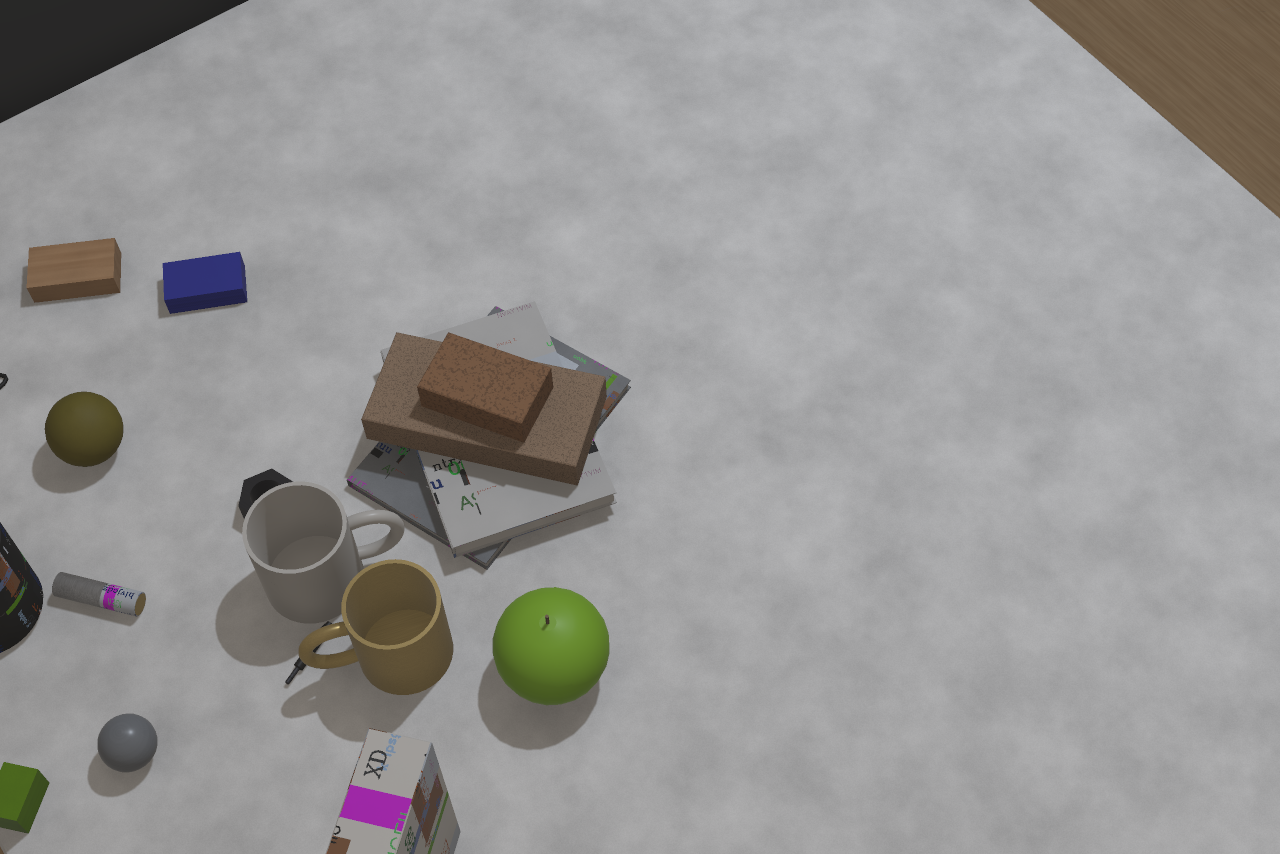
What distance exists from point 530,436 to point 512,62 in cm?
42.3

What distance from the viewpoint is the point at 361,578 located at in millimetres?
1228

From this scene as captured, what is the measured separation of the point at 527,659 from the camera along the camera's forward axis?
1.202 metres

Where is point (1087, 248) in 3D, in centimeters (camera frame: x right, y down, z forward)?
(36.4, -14.5, 145.4)

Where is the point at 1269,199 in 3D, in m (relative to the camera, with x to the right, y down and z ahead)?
(0.790, -0.285, 2.245)

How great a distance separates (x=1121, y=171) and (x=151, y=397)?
812 mm

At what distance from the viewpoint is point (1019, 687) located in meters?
1.256

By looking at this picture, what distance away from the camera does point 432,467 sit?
132.8 centimetres

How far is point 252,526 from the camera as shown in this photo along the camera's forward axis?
1.257 metres

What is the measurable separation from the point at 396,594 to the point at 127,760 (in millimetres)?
213

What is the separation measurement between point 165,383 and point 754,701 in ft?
1.730

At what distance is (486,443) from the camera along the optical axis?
130.4 cm

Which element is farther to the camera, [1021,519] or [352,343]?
[352,343]

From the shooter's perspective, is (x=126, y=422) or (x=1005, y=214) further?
(x=1005, y=214)

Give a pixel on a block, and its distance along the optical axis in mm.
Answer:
(204, 282), 1430 mm

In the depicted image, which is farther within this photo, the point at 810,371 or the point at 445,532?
the point at 810,371

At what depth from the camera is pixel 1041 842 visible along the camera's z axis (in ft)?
3.931

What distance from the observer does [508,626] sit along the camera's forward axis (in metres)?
1.216
